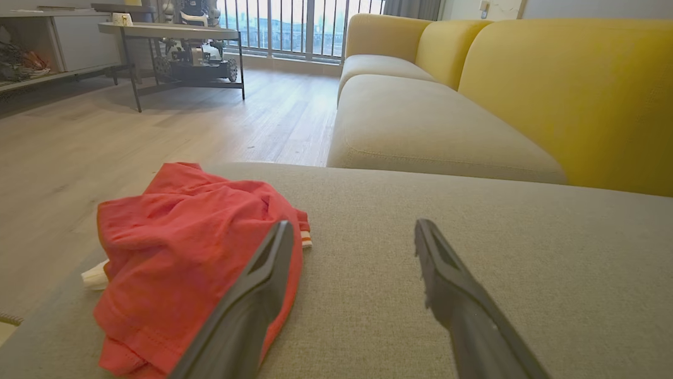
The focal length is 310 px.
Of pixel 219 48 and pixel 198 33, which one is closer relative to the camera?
pixel 198 33

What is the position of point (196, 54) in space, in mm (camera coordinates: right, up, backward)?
(-1204, 1166, -2753)

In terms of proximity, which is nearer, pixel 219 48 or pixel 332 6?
pixel 219 48

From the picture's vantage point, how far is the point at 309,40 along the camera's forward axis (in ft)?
12.466

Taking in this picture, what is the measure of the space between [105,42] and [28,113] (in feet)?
2.646

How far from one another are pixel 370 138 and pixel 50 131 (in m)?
1.702

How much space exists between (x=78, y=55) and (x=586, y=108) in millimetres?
2731

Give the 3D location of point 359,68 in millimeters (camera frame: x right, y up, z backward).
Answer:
(139, 713, -1846)

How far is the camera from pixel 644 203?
46.0 centimetres

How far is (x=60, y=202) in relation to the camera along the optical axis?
1.027 m

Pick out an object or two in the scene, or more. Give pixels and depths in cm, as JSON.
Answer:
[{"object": "garment", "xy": [182, 247], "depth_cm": 20.9}, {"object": "dark table", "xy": [168, 31], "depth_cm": 178.9}]

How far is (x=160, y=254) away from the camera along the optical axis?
210 millimetres

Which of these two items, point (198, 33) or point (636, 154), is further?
point (198, 33)

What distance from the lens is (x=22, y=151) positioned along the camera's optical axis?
1.332 m

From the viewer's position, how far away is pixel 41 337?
0.227 meters

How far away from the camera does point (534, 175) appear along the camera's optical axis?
2.260 feet

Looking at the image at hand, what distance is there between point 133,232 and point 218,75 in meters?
2.905

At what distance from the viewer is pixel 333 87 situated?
3105 mm
